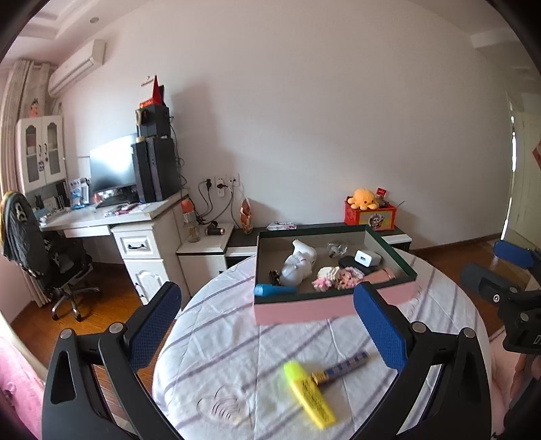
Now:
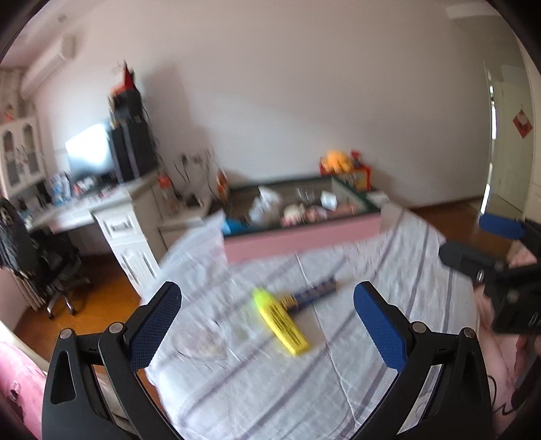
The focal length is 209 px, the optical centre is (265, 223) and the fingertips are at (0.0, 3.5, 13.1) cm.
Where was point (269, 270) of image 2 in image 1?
[299, 337]
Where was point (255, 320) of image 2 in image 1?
[284, 393]
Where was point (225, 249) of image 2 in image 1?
[254, 309]
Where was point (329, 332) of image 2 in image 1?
[356, 407]
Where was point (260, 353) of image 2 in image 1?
[286, 425]
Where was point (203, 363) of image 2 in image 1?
[229, 431]
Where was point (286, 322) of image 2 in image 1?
[316, 399]
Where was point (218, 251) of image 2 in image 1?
[245, 306]
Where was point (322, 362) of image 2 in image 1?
[346, 435]
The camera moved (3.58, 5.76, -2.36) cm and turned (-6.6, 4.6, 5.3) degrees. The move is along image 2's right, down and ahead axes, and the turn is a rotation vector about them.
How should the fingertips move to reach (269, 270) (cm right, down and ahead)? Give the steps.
Same point in image 1: (299, 337)
Lens distortion: too large to triangulate
Depth ≈ 31.3 cm
Right of the camera ≈ 0.5 cm
Down from the camera ≈ 7.3 cm
From the fingertips = (right, down, depth) − fingertips = (0.5, 7.3, 31.3) − (0.0, 3.5, 13.1) = (0.5, 3.8, 18.2) cm
Would the fingertips close on that exact spot? no
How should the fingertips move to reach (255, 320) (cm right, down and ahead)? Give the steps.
Same point in image 1: (284, 393)
Lens distortion: too large to triangulate
Depth ≈ 23.4 cm
Right of the camera ≈ -1.3 cm
Down from the camera ≈ 11.8 cm
From the fingertips = (right, down, depth) − fingertips = (-1.3, 11.8, 23.4) − (0.0, 3.5, 13.1) = (-1.3, 8.3, 10.3) cm
Would the fingertips close on that exact spot? no
